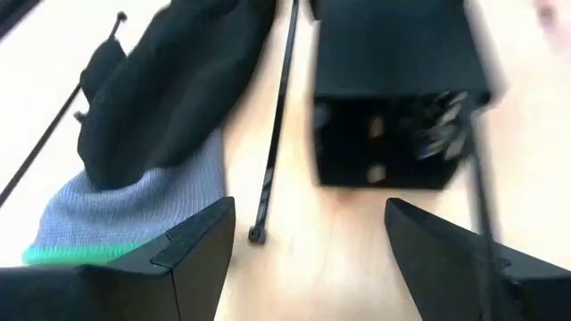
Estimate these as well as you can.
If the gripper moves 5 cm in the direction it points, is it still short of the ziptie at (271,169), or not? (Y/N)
N
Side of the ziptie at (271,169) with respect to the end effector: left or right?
left
